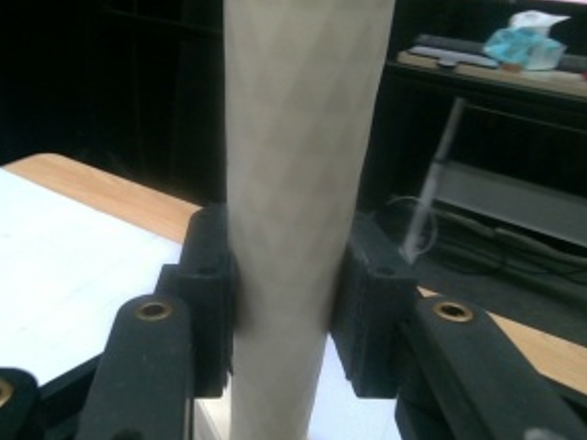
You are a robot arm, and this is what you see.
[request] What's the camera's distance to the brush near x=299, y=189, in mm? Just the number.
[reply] 72
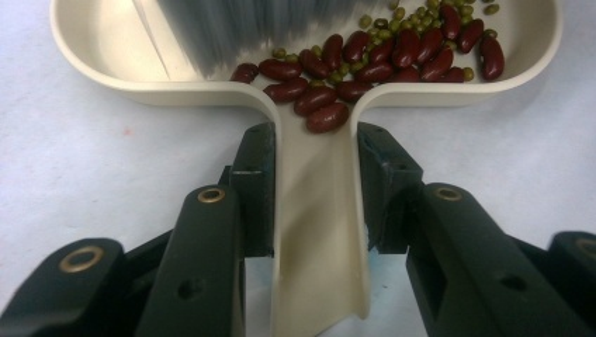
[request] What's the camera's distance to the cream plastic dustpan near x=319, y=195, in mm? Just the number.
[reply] 102
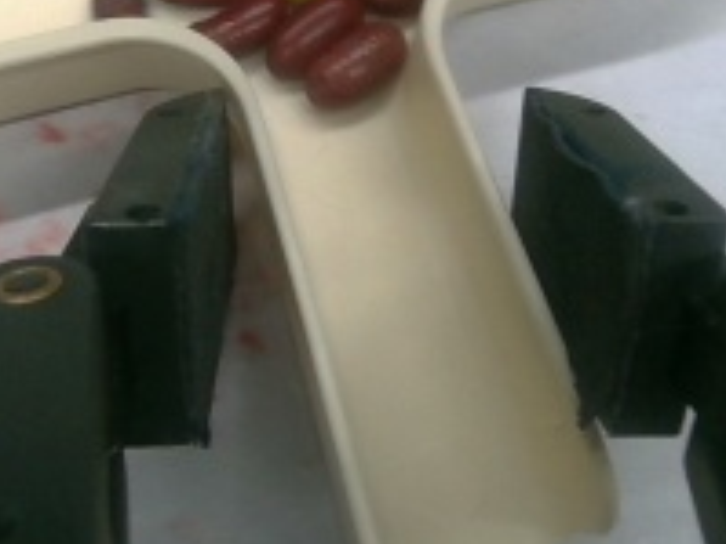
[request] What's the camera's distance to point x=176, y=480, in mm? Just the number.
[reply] 101
